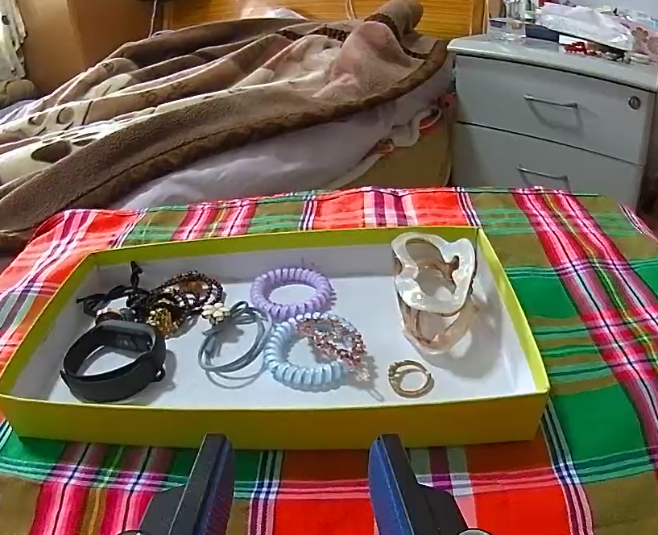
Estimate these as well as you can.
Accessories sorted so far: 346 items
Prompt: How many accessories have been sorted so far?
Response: So far, 346 items have been sorted.

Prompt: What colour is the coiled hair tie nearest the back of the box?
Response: It is light purple.

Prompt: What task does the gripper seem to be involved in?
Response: It seems to be picking up or sorting small accessories.

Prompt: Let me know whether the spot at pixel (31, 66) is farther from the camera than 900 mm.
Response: Yes

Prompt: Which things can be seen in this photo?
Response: There are coiled hair ties, bracelets, a black wristband, a ring and a translucent hair clip in a shallow box on a plaid cloth, with a bed and a drawer cabinet behind.

